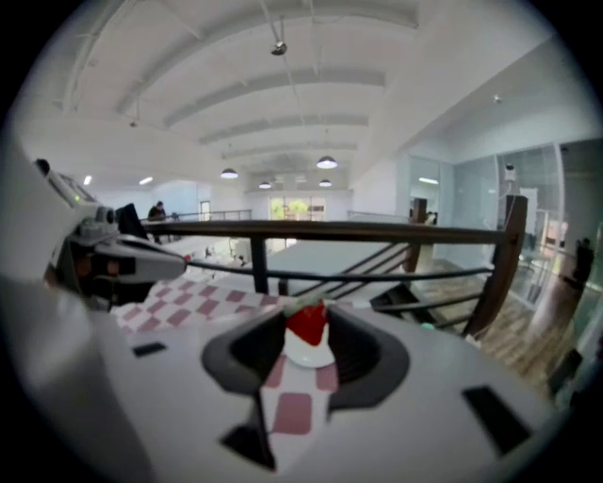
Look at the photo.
### Which one is closer up, the surface at (x=243, y=122) or the surface at (x=201, y=316)? Tell me briefly.
The surface at (x=201, y=316) is in front.

### Is the surface at (x=392, y=310) out past 1000 mm from the camera?
no

### Is the surface at (x=387, y=252) located more distant from the camera compared to the surface at (x=220, y=232)?
yes

### Is the gap between the camera and the surface at (x=391, y=176) smaller than 2000 mm?
no

### Estimate the distance that separates the surface at (x=391, y=176) and the surface at (x=392, y=310). Tell me briefly.
It comes to 3205 mm.

### If I drew a straight line from the surface at (x=220, y=232) to the surface at (x=201, y=316), how long would it be? Tell me briefly.
It comes to 343 mm.

